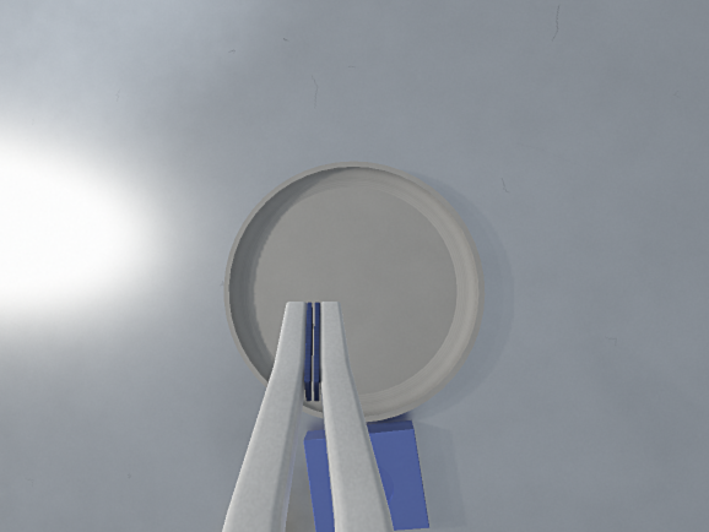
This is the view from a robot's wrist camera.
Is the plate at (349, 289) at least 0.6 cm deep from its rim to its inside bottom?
Yep
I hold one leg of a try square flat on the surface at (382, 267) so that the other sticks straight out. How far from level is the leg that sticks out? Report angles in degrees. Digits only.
90
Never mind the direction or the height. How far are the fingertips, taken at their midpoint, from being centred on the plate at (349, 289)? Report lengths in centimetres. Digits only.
0.7
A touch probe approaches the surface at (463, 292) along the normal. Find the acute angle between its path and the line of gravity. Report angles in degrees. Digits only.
24
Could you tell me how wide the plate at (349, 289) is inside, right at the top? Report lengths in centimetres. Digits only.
15.1
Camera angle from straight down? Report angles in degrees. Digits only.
4
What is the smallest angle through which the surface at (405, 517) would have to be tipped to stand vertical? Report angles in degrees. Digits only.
90
